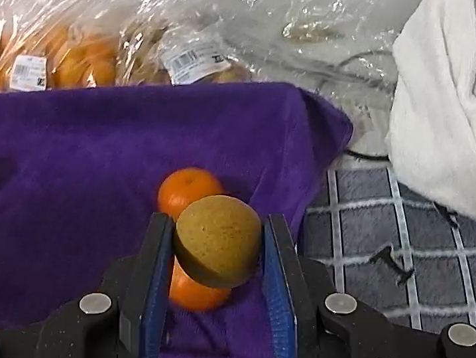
Compared with the yellow-green round fruit at pixel (218, 232), the white cloth at pixel (473, 123) is, in distance from the camera, farther.
The white cloth at pixel (473, 123) is placed, relative to the yellow-green round fruit at pixel (218, 232), to the right in this shot.
The direction the purple towel at pixel (78, 163) must move sideways to be horizontally centred in the image is right.
The vertical direction in the picture that takes the yellow-green round fruit at pixel (218, 232) to the white cloth at pixel (473, 123) is up.
the yellow-green round fruit at pixel (218, 232) is the destination; in depth from the camera, the purple towel at pixel (78, 163) goes closer
